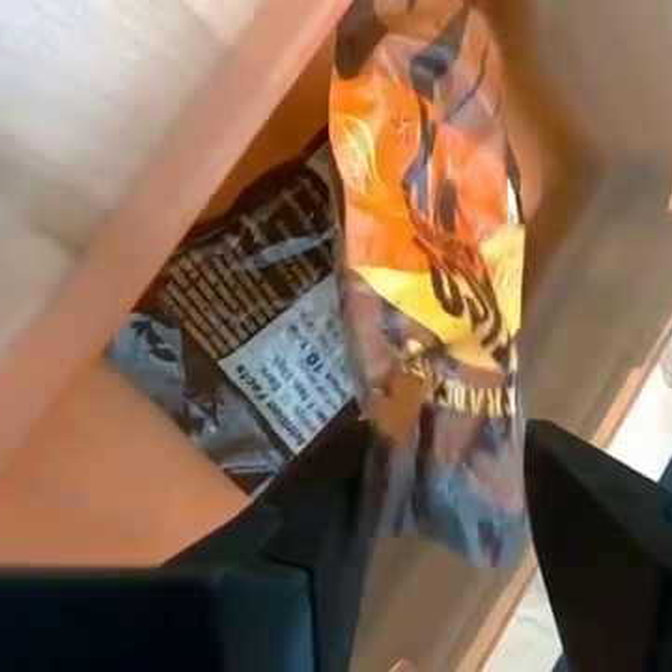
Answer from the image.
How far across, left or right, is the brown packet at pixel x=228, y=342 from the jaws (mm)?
Left by 51 mm.
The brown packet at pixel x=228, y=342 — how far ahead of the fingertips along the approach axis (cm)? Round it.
~4 cm.
